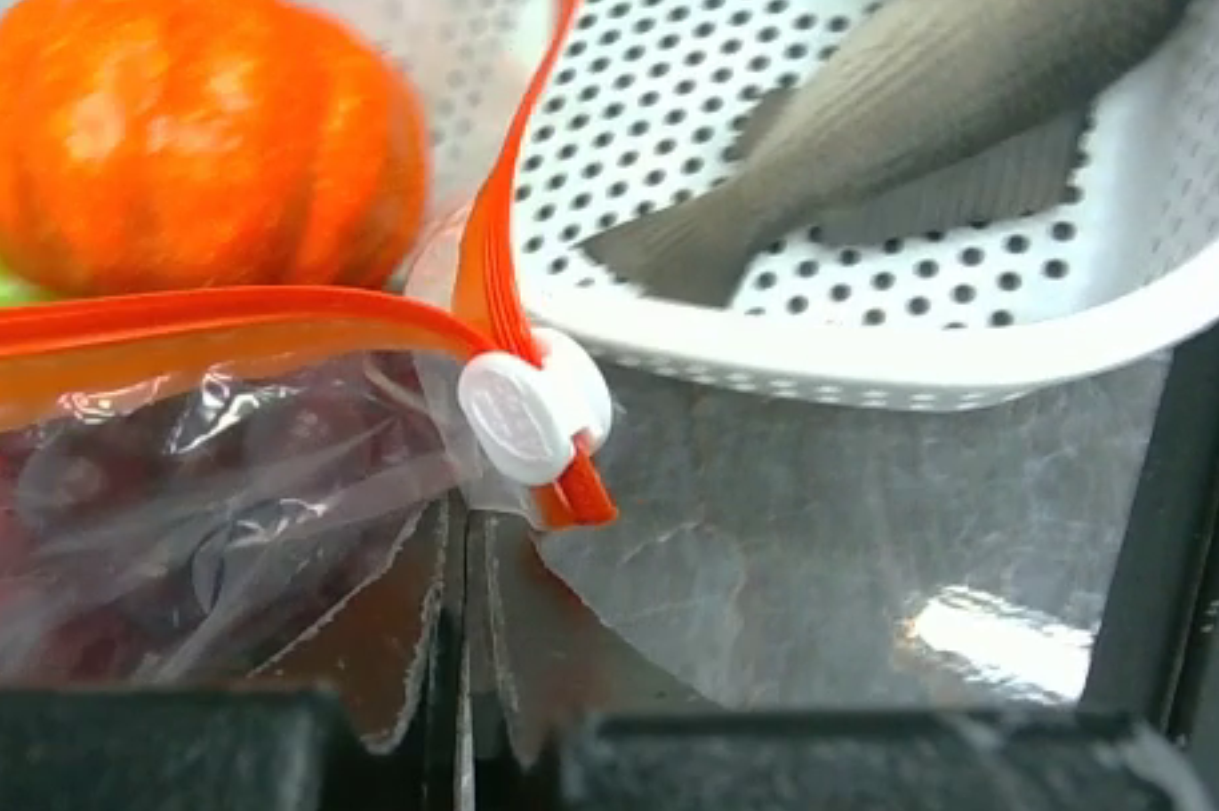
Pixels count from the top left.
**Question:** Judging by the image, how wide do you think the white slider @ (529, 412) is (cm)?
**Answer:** 1.7 cm

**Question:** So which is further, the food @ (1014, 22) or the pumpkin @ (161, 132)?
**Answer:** the food

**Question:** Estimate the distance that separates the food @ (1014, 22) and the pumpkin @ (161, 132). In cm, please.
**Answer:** 22.9 cm

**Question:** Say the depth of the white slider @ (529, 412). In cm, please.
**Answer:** 12.3 cm

